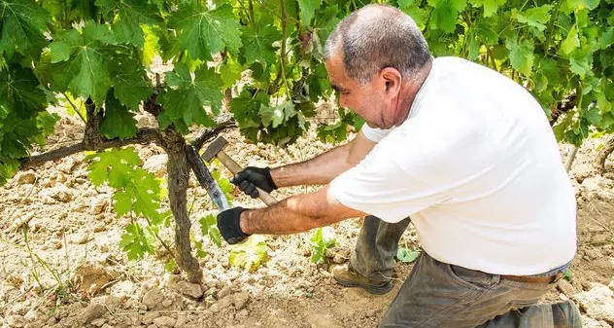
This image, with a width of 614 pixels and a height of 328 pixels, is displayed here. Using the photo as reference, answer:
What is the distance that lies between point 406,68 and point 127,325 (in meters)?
2.05

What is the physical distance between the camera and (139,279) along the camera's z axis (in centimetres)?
360

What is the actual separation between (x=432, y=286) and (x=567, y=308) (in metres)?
0.62

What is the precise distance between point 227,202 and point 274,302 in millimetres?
820

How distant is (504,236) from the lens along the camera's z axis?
7.36 ft

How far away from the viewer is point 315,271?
12.3ft

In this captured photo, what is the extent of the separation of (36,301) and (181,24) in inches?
77.2

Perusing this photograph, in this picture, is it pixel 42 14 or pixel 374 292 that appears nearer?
pixel 42 14

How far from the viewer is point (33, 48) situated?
2018mm

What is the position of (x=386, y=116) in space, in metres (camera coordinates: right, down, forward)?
(0.28, -0.17, 2.26)

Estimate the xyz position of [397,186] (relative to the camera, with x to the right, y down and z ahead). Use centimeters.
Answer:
(29, 7, 204)

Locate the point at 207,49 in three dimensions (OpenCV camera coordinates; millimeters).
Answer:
(-345, -397, 2189)

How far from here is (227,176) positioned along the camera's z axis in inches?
172

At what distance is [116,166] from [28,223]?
1.30 m

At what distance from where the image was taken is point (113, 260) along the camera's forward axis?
3.67 metres

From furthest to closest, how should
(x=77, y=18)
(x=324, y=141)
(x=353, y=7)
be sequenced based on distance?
(x=324, y=141), (x=353, y=7), (x=77, y=18)

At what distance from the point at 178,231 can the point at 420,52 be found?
173 centimetres

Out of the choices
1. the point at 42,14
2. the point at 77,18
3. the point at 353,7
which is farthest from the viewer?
the point at 353,7

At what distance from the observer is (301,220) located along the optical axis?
235cm

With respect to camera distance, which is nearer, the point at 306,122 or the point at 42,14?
the point at 42,14

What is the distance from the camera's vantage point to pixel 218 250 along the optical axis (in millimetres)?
3826

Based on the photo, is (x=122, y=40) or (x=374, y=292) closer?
(x=122, y=40)

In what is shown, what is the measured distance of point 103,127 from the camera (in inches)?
101
